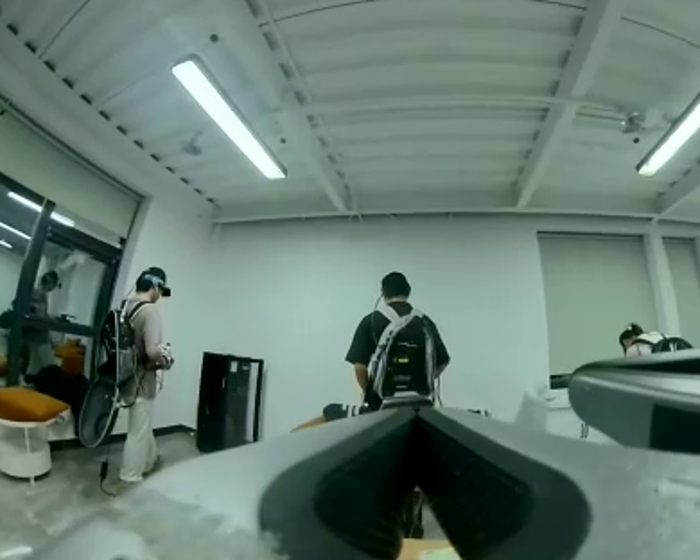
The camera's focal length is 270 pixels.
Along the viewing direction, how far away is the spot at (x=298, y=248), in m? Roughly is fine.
3.18 metres
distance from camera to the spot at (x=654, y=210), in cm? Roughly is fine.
187 centimetres
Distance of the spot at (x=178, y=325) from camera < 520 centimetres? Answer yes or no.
yes
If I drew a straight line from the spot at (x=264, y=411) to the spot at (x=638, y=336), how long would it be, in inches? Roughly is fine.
138 inches
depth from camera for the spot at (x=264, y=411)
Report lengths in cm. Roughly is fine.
283 centimetres
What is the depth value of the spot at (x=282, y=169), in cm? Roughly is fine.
211 centimetres
